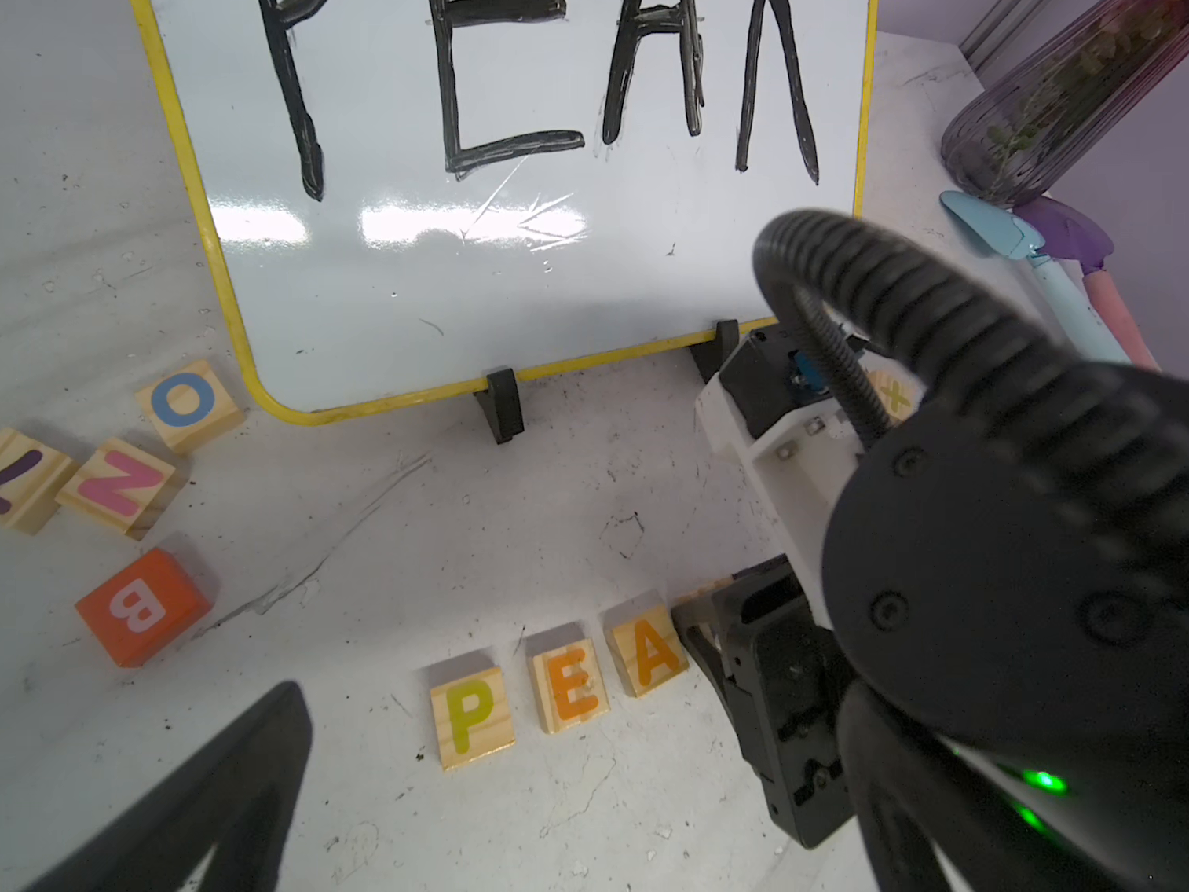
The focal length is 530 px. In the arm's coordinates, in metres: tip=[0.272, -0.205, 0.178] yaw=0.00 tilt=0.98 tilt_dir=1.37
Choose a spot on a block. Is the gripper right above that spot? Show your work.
Block: at (147, 602)
Spot straight below the gripper: (484, 711)
Offset right in the picture ≈ -0.131 m
Offset up in the picture ≈ 0.035 m
Picture right, in the arm's axes = (cos(yaw), sin(yaw)) = (cos(0.00), sin(0.00)) = (1.000, 0.000)
Picture up, in the arm's axes = (-sin(yaw), cos(yaw)) = (0.000, 1.000)
Move = offset right * picture right + offset up * picture up = -0.131 * (1.000, 0.000) + 0.035 * (0.000, 1.000) = (-0.131, 0.035) m
Target = tip + move = (0.272, -0.205) + (-0.131, 0.035) = (0.141, -0.170) m
Length of the move = sqrt((-0.131)^2 + 0.035^2) = 0.136 m
Lined up (within 0.02 m)? 0.136 >= 0.02, so no
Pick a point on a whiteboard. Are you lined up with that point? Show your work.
Whiteboard: at (414, 265)
Spot straight below the gripper: (484, 711)
Offset right in the picture ≈ -0.051 m
Offset up in the picture ≈ 0.167 m
Picture right, in the arm's axes = (cos(yaw), sin(yaw)) = (cos(0.00), sin(0.00)) = (1.000, 0.000)
Picture up, in the arm's axes = (-sin(yaw), cos(yaw)) = (0.000, 1.000)
Move = offset right * picture right + offset up * picture up = -0.051 * (1.000, 0.000) + 0.167 * (0.000, 1.000) = (-0.051, 0.167) m
Target = tip + move = (0.272, -0.205) + (-0.051, 0.167) = (0.221, -0.038) m
Length of the move = sqrt((-0.051)^2 + 0.167^2) = 0.175 m
Lined up (within 0.02 m)? 0.175 >= 0.02, so no
